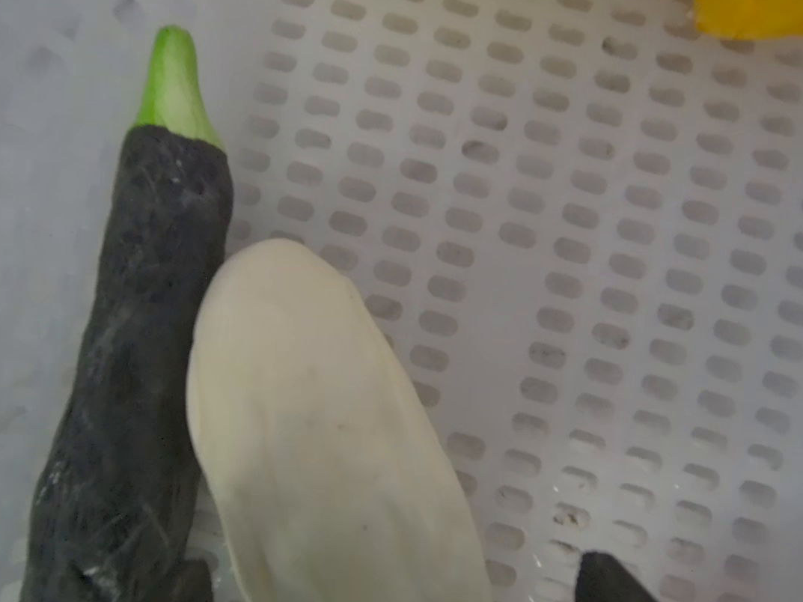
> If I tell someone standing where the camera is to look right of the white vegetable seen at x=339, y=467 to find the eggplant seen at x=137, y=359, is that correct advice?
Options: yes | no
no
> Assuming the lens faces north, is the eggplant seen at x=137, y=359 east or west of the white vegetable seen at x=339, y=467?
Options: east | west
west
